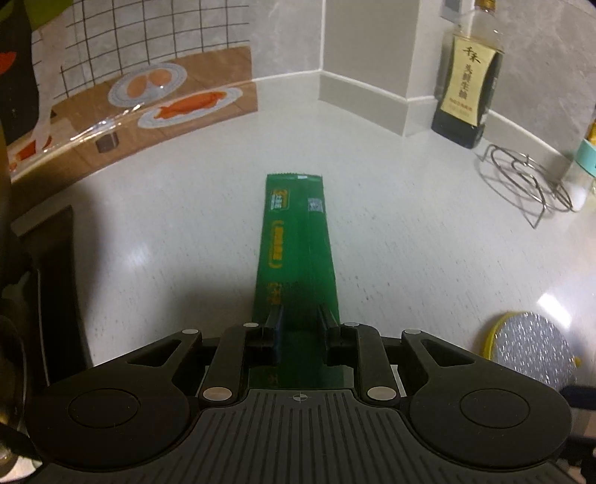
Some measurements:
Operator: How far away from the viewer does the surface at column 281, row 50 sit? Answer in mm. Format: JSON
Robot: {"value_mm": 388}
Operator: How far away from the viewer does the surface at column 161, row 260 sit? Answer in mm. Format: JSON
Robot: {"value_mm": 199}
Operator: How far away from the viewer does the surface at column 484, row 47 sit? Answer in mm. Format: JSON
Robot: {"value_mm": 253}
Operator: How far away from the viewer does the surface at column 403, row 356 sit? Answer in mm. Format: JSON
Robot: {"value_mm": 84}
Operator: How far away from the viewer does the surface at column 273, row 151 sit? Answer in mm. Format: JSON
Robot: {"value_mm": 323}
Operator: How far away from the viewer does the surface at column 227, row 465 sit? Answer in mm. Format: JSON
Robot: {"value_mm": 38}
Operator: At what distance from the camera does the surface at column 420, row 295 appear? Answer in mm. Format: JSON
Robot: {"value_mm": 177}
